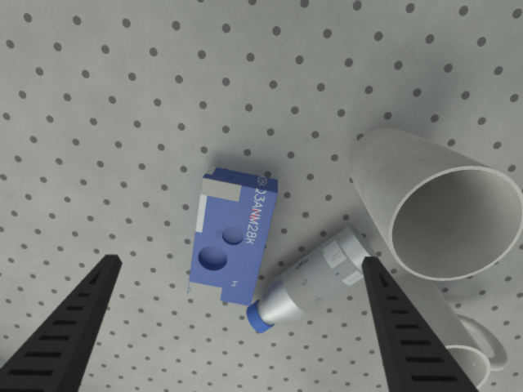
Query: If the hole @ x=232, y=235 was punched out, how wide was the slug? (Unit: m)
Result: 0.019
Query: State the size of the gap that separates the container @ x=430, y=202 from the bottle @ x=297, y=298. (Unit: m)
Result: 0.030
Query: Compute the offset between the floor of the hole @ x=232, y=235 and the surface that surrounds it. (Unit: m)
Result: 0.004
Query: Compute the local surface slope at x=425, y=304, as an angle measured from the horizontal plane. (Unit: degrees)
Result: 90
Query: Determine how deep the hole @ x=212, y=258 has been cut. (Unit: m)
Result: 0.010
